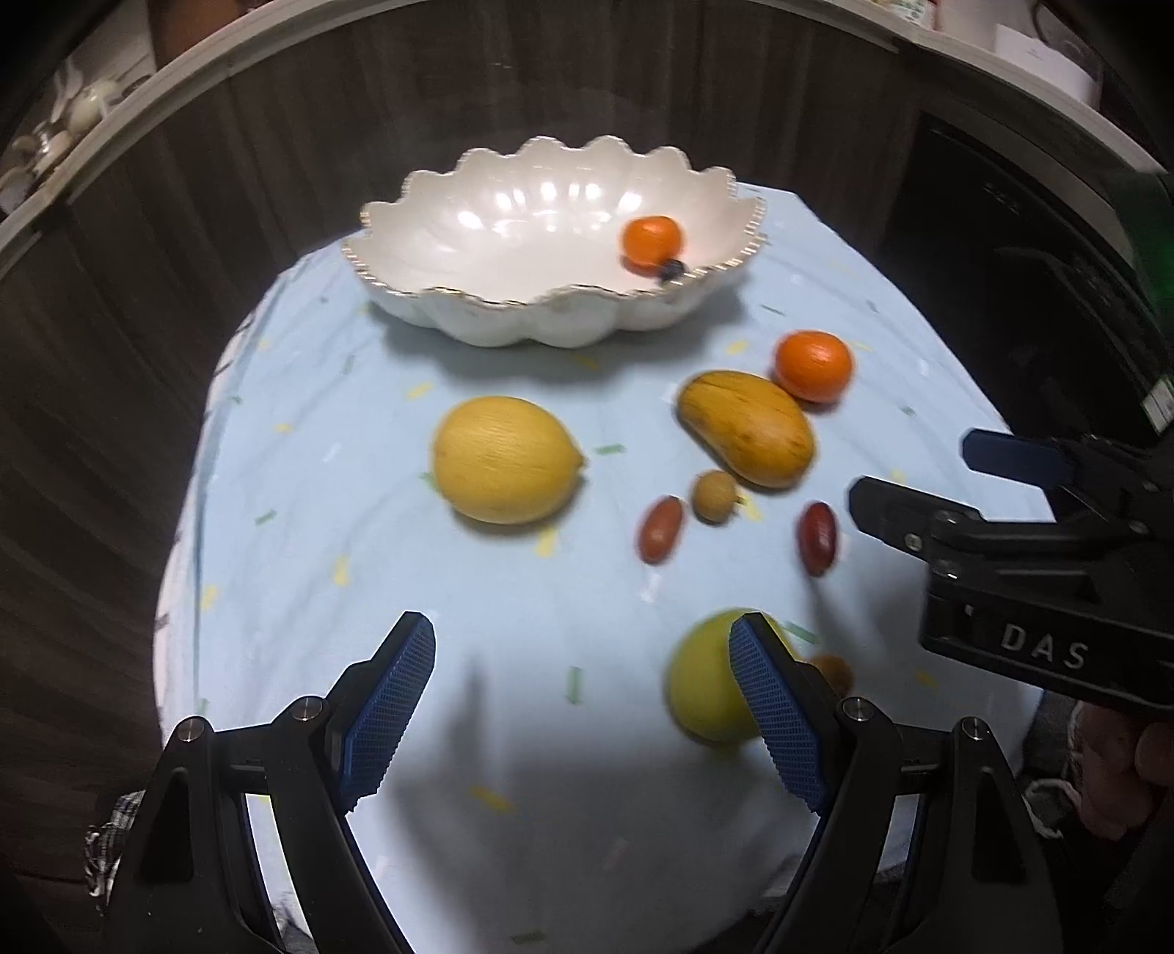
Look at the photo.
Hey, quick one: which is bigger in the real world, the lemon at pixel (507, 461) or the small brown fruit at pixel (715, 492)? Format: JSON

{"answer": "lemon"}

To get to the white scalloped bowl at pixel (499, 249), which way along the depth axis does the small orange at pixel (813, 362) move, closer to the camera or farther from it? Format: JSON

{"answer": "farther"}

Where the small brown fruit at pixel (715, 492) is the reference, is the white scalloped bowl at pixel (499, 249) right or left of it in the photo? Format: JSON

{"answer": "left"}

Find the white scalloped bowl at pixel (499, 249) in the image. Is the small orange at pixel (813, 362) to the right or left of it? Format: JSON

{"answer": "right"}

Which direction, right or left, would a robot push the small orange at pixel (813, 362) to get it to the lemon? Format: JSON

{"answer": "left"}

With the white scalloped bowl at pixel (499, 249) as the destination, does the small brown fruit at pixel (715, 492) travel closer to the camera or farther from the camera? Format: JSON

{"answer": "farther"}

